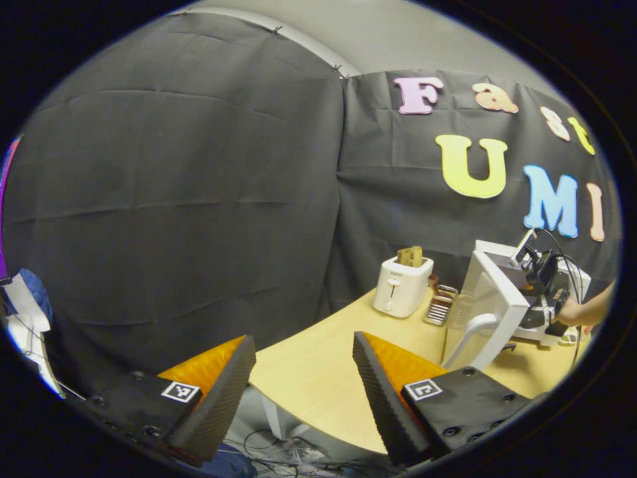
1. Estimate the camera's range to the table seen at 322,378.
336 millimetres
2. I need to know: is the spot at 471,275 nearer the camera than the white toaster seen at 403,287 is? Write 1 for yes and 0 for no.
1
3. Estimate depth: the small rack seen at 440,305.
533 millimetres
4. camera to the spot at 143,194 longer than camera to the spot at 224,279? Write 1 for yes and 0 for no.
0
5. The spot at 471,275 is how far from the small rack seen at 440,305?
146 millimetres
6. From the camera's viewpoint, is the spot at 332,308 closer in than the spot at 239,190? Write 1 for yes and 0 for no.
0
7. Say which is more distant from the camera: the spot at 142,174 or the spot at 354,204.
The spot at 354,204
